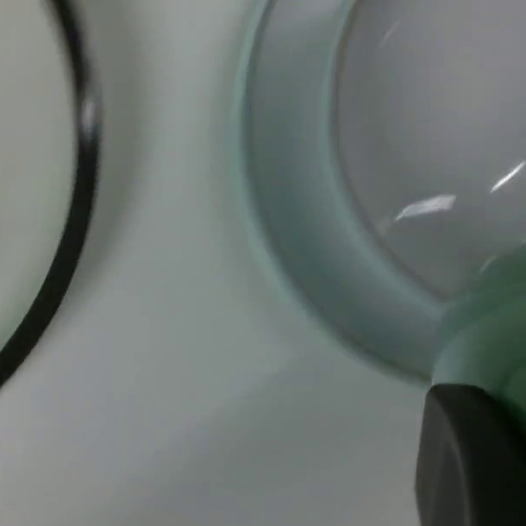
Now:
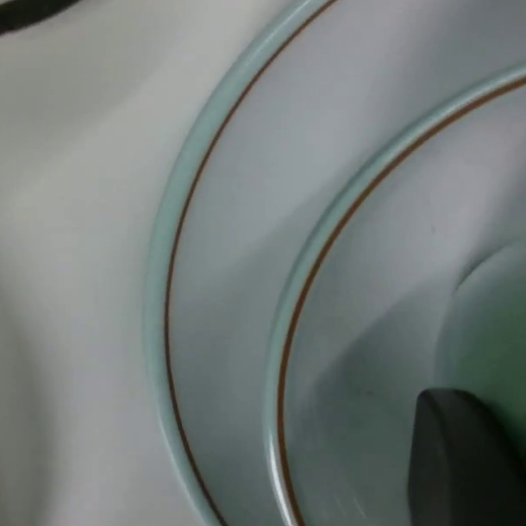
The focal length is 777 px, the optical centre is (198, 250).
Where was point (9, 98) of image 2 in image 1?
out of view
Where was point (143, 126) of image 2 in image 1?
out of view
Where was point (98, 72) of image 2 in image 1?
out of view
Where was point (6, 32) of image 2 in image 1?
out of view
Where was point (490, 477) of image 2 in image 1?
on the gripper
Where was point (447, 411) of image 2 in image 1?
on the gripper
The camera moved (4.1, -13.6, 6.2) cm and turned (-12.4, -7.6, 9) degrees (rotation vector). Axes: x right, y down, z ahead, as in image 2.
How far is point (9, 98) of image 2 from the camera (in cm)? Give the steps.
In image 1: out of view, so can't triangulate
Estimated depth ≈ 17.9 cm
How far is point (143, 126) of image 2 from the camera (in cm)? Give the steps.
In image 1: out of view, so can't triangulate
Estimated depth ≈ 18.0 cm
